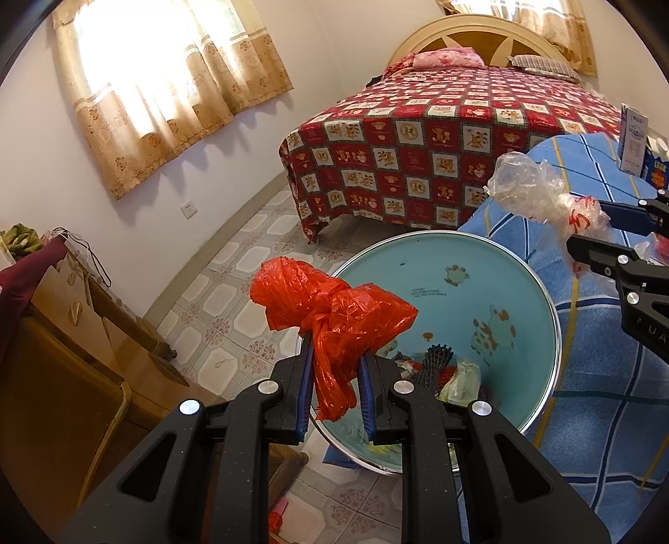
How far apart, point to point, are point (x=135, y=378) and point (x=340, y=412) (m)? Just about 0.400 metres.
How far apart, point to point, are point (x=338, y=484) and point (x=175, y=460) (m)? Just about 0.751 metres.
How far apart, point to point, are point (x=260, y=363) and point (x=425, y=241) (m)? Just about 0.851 metres.
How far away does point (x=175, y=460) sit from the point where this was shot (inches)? 1.6 inches from the camera.
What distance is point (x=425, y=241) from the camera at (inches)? Somewhere near 10.1 inches.
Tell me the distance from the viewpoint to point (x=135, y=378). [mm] Approximately 299 millimetres.
